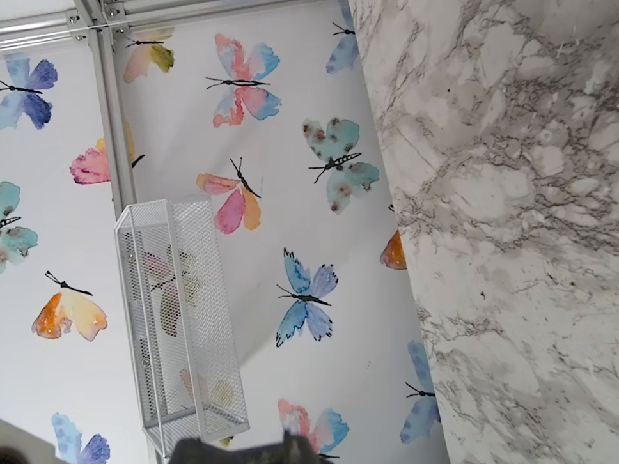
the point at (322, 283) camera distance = 69 cm.
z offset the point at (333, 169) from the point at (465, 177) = 23 cm.
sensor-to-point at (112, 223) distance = 62 cm.
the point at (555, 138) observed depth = 36 cm.
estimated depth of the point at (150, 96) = 64 cm.
